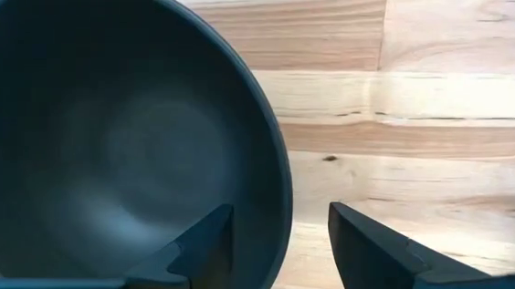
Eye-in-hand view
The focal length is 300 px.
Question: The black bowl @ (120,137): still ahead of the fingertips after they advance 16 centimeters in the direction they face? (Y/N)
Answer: N

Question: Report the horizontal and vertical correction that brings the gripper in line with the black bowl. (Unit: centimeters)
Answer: 9.0 centimeters left, then 1.0 centimeters up

